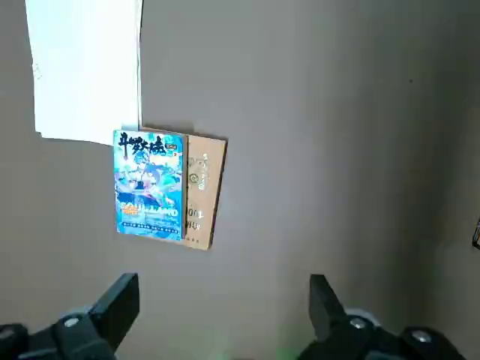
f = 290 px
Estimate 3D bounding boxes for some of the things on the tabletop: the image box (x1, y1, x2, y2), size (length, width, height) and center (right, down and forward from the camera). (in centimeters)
brown book: [181, 135, 226, 250]; [23.0, 7.1, 1.6]; [-7.6, 2.9, 59.0] cm

